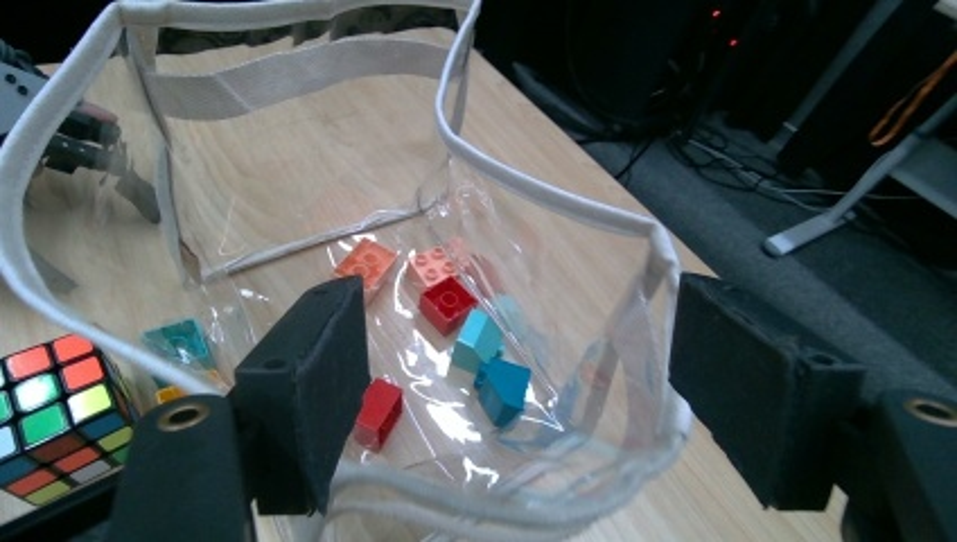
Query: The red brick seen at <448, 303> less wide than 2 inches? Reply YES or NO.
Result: YES
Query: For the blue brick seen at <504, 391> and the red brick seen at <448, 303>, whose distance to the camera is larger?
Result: the red brick
